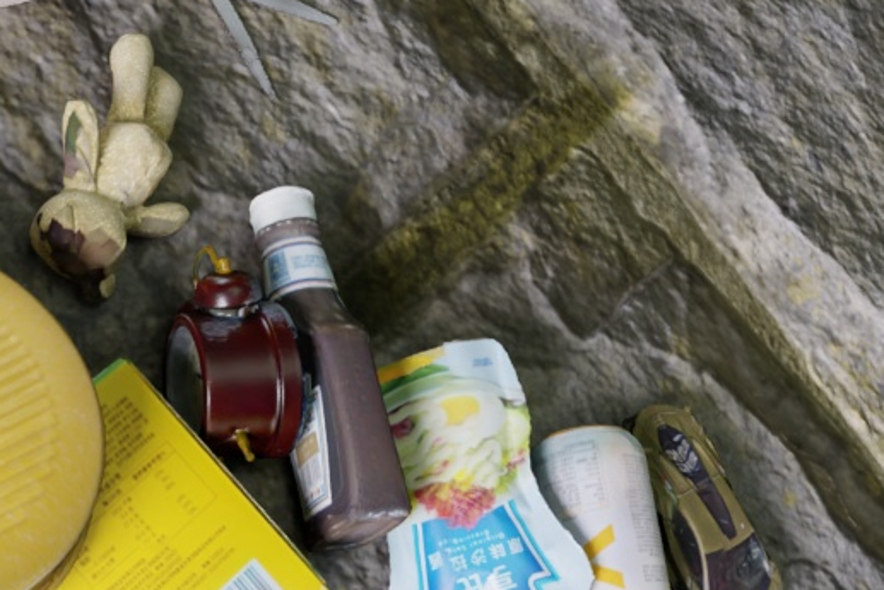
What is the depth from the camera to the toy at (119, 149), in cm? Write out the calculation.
Opposite edges: (151, 42), (81, 292)
Actual span across the view: about 14.0 cm
Apparent span = sqrt((151 - 81)^2 + (292 - 42)^2) = 260 px
Focal length: about 1570 px
Distance = focal length * actual span / apparent span = 1570 * 14.0 / 260 = 84.5 cm
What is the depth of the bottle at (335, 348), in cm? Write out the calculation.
Opposite edges: (277, 186), (365, 542)
Actual span across the view: about 19.6 cm
Apparent span = sqrt((365 - 277)^2 + (542 - 186)^2) = 367 px
Distance = focal length * actual span / apparent span = 1570 * 19.6 / 367 = 83.8 cm
